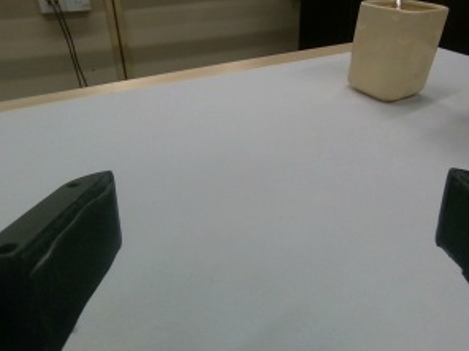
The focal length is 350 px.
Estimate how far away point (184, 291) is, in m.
0.20
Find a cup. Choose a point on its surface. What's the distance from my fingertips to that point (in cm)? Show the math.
Where the fingertips would meet: at (273, 184), depth ≈ 11.4 cm
Cup: at (398, 32), depth ≈ 38.3 cm
Forward = object depth - fingertip depth = 38.3 - 11.4 = 26.9 cm
Right of the fingertips ≈ 16.3 cm
Down from the fingertips ≈ -15.3 cm
Total distance = √(forward² + right² + down²) = √(26.9² + 16.3² + (-15.3)²) = 35.0 cm
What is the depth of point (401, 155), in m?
0.33
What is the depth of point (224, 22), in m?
1.66
